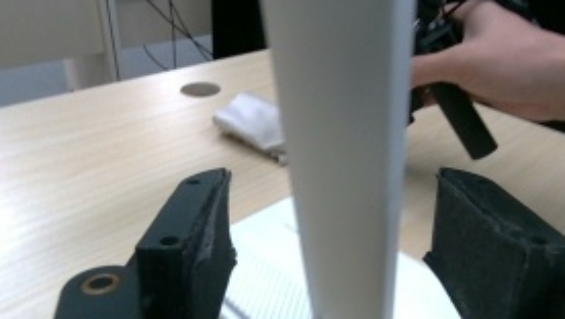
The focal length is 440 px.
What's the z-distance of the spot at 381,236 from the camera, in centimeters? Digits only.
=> 12.5
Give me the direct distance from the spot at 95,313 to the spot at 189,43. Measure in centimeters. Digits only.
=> 231.4
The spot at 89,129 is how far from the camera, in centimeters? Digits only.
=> 45.2
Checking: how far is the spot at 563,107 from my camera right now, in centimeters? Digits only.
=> 26.7
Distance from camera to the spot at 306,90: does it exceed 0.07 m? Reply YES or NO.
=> YES
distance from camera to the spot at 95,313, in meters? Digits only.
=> 0.061
